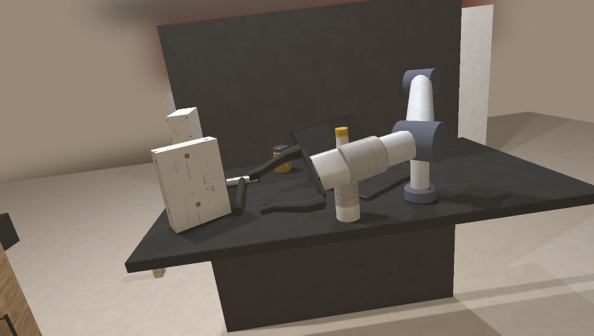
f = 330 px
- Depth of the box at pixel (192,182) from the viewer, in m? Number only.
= 0.87
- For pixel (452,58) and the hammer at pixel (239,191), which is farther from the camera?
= pixel (452,58)
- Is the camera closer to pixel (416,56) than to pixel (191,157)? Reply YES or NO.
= NO.
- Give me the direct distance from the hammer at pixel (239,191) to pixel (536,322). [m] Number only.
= 1.53
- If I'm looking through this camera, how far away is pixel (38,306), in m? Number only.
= 2.10
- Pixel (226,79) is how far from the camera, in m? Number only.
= 1.33
